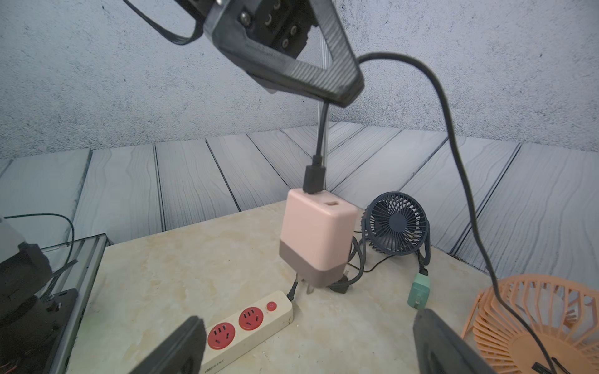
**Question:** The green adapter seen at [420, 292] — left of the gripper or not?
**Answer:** no

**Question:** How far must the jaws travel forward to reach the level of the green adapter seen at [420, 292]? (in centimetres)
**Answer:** Around 18.2 cm to go.

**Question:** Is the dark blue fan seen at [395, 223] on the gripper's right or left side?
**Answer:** I'm going with right.

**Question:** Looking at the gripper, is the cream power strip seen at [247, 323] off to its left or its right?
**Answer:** Should be left.

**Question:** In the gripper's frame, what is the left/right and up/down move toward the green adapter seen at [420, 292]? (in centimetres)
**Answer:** To center the green adapter seen at [420, 292] on the tool axis, the gripper moves 19.4 cm to the right and 18.9 cm down.

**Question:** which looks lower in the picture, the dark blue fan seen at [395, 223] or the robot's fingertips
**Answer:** In the picture, the robot's fingertips appear lower than the dark blue fan seen at [395, 223].

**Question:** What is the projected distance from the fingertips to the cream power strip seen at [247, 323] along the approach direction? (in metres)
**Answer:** Estimated 0.135 m.

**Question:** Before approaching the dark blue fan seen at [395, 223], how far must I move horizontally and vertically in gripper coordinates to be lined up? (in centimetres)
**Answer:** In the tool frame, pointing the fingers straight at the dark blue fan seen at [395, 223] calls for a shift of 19.6 cm to the right and 14.8 cm down.

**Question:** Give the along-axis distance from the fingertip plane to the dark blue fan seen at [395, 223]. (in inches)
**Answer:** 12.1 in along the approach axis.

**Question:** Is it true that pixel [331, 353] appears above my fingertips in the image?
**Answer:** No.

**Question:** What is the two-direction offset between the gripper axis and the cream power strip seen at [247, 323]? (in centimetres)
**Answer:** Move 7.8 cm to the left and 19.7 cm down.

